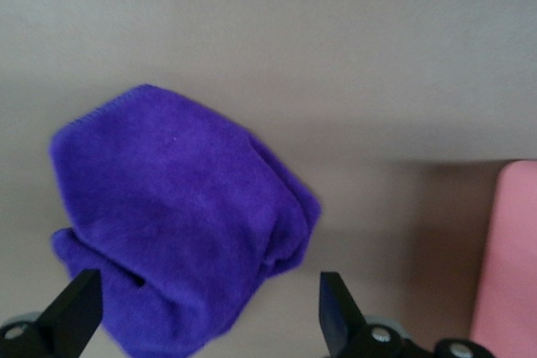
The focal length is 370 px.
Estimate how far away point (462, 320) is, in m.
0.27
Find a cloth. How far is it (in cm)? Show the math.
Pixel: (184, 209)
Endpoints: (76, 120), (246, 303)
Size in the image = sqrt((246 - 76)^2 + (303 - 120)^2) = 250 px
Physical size ≈ 16.3 cm
Distance = focal length * physical size / size in the image = 370 * 16.3 / 250 = 24.1 cm
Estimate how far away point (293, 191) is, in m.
0.25
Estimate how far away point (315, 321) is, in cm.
27.7
